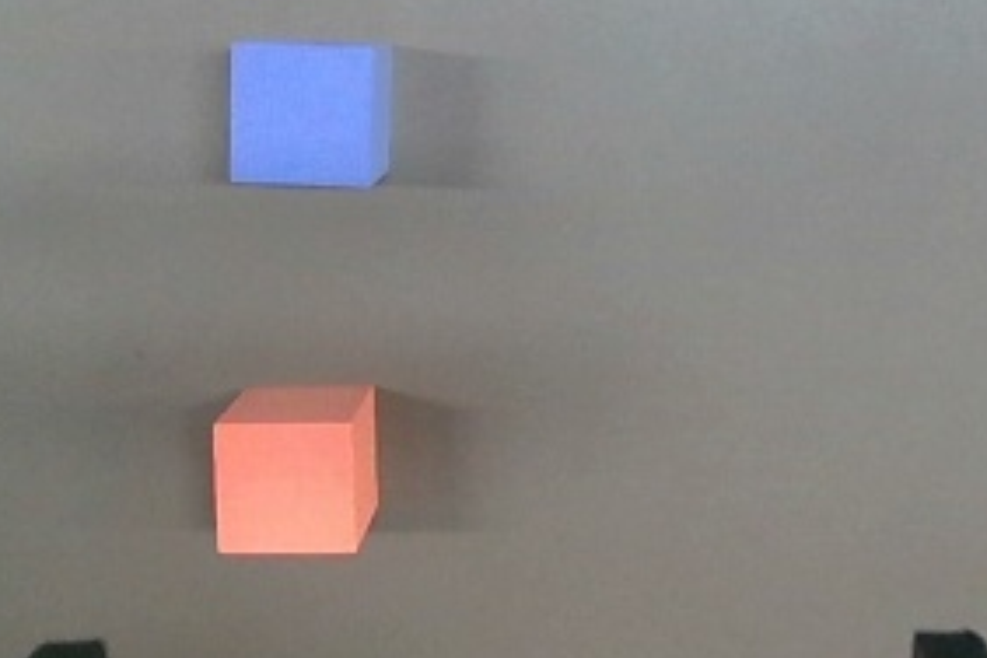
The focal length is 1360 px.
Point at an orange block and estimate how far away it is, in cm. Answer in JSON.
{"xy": [295, 449], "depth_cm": 59.8}
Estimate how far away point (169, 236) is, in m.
0.65
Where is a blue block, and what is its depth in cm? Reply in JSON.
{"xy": [309, 106], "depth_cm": 57.6}
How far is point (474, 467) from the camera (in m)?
0.66
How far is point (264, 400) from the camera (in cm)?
63.5
